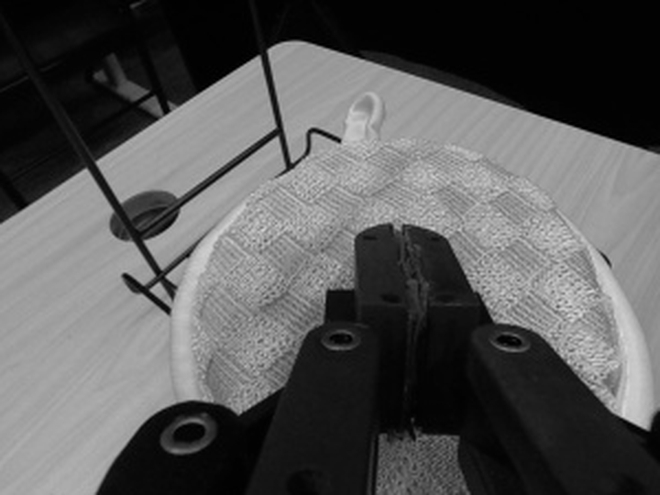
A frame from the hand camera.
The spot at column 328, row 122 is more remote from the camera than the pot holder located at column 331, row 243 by 27cm.
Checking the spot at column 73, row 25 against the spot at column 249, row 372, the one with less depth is the spot at column 249, row 372.
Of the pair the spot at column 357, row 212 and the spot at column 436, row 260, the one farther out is the spot at column 357, row 212.
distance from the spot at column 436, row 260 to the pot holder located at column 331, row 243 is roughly 4cm
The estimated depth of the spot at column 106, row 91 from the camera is 157cm.
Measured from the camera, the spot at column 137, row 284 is 23cm away.
